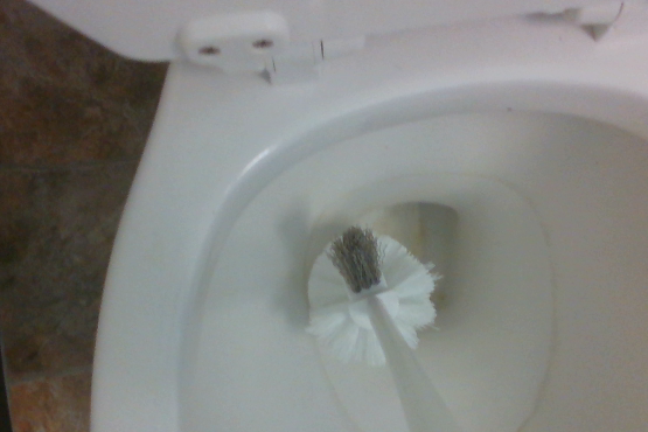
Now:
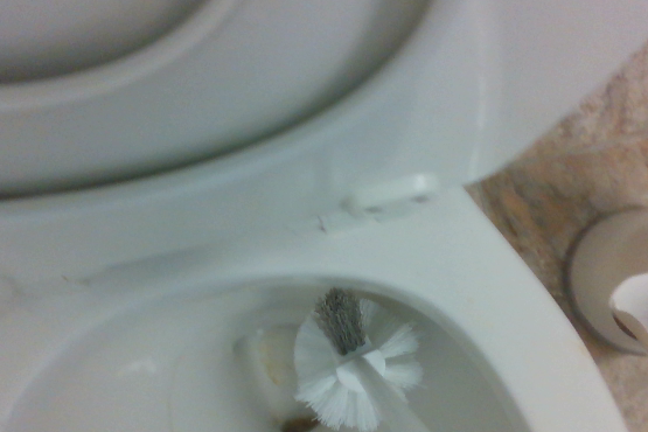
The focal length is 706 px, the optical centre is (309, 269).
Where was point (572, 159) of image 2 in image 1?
out of view
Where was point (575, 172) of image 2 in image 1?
out of view
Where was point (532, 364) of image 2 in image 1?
out of view
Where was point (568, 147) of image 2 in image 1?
out of view
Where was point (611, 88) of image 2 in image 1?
out of view
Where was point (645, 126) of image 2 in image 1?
out of view
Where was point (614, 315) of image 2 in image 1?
out of view
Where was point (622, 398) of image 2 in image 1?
out of view
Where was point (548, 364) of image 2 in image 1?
out of view
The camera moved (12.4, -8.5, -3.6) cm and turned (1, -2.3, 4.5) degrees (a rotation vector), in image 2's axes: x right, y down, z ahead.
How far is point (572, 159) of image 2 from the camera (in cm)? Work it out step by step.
In image 1: out of view, so can't triangulate
Depth by eye ≈ 70.9 cm
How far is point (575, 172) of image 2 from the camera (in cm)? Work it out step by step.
In image 1: out of view, so can't triangulate
Depth by eye ≈ 70.8 cm
